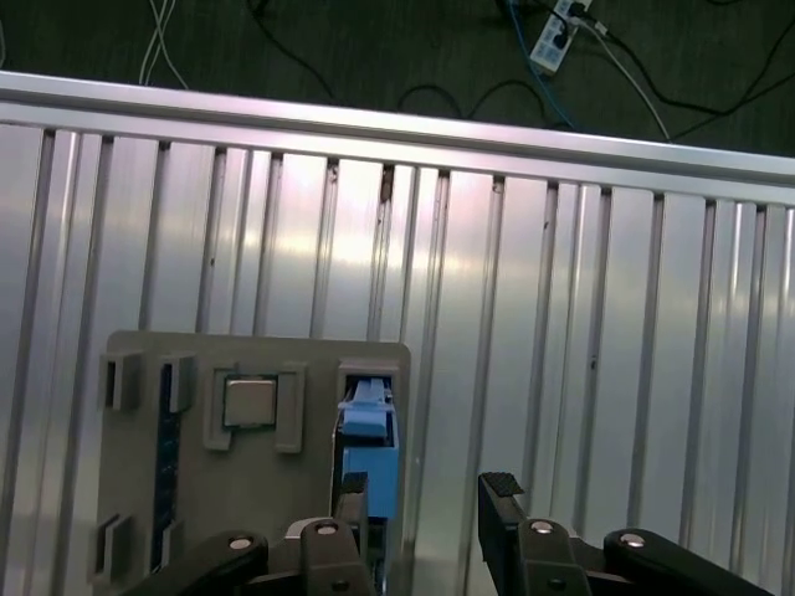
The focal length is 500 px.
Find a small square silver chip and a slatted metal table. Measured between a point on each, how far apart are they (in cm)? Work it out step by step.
Small square silver chip: at (250, 400), depth ≈ 32.6 cm
Slatted metal table: at (595, 312), depth ≈ 36.0 cm
Difference across the image ≈ 25.0 cm
Depth difference = 36.0 - 32.6 = 3.4 cm
Distance = sqrt(difference across the image^2 + depth difference^2) = sqrt(25.0^2 + 3.4^2) = 25.2 cm
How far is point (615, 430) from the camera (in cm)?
35.4
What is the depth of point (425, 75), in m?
1.204
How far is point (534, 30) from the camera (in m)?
1.212
